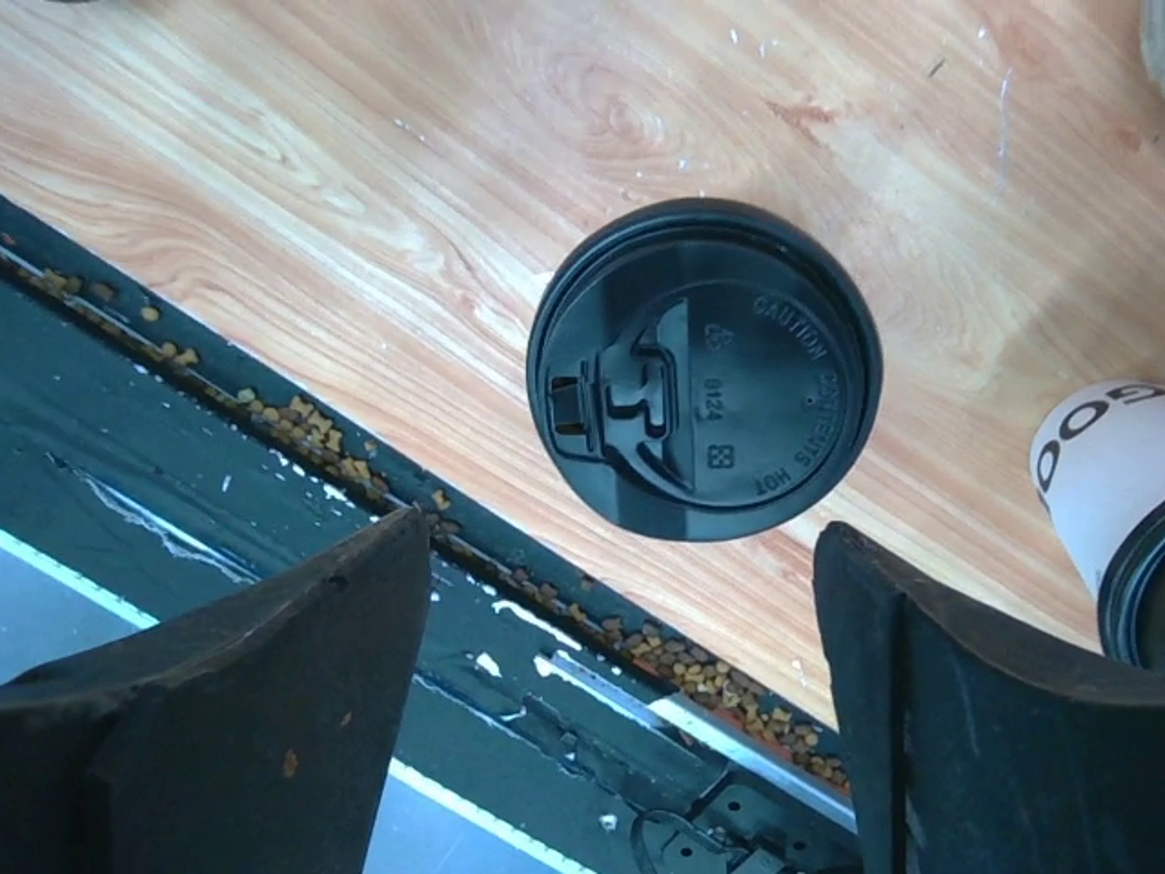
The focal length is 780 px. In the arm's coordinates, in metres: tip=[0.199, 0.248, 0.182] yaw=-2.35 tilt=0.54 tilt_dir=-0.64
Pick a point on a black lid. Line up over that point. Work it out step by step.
Black lid: at (705, 363)
Spot straight below the gripper: (645, 439)
Offset right in the image ≈ 0.015 m
Offset up in the image ≈ 0.020 m
Image right, in the arm's axes = (cos(yaw), sin(yaw)) = (cos(-2.35), sin(-2.35)) = (-0.703, -0.711)
Image up, in the arm's axes = (-sin(yaw), cos(yaw)) = (0.711, -0.703)
Move = offset right * image right + offset up * image up = 0.015 * (-0.703, -0.711) + 0.020 * (0.711, -0.703) = (0.004, -0.025) m
Target = tip + move = (0.199, 0.248) + (0.004, -0.025) = (0.203, 0.223) m
Distance to move = sqrt(0.004^2 + (-0.025)^2) = 0.025 m
Already lined up (within 0.02 m)? 0.025 >= 0.02, so no
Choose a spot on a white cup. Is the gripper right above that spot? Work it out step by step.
White cup: at (1133, 437)
Spot straight below the gripper: (645, 439)
Offset right in the image ≈ 0.149 m
Offset up in the image ≈ -0.017 m
Image right, in the arm's axes = (cos(yaw), sin(yaw)) = (cos(-2.35), sin(-2.35)) = (-0.703, -0.711)
Image up, in the arm's axes = (-sin(yaw), cos(yaw)) = (0.711, -0.703)
Move = offset right * image right + offset up * image up = 0.149 * (-0.703, -0.711) + (-0.017) * (0.711, -0.703) = (-0.117, -0.094) m
Target = tip + move = (0.199, 0.248) + (-0.117, -0.094) = (0.082, 0.154) m
Distance to move = sqrt((-0.117)^2 + (-0.094)^2) = 0.150 m
Lined up (within 0.02 m)? 0.150 >= 0.02, so no
